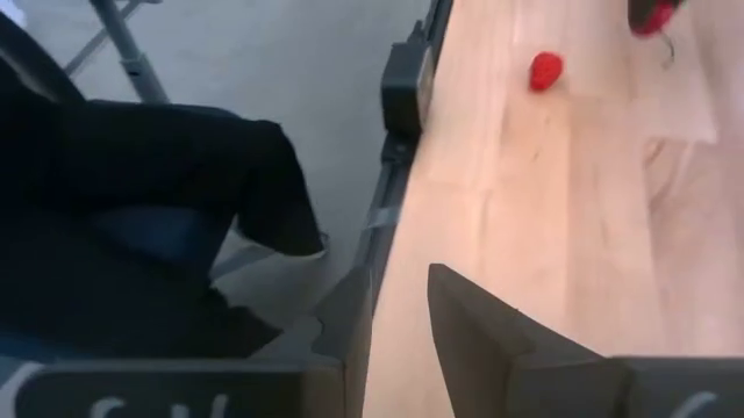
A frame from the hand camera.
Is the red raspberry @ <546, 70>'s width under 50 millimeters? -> Yes.
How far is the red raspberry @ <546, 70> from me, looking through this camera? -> 278 millimeters.
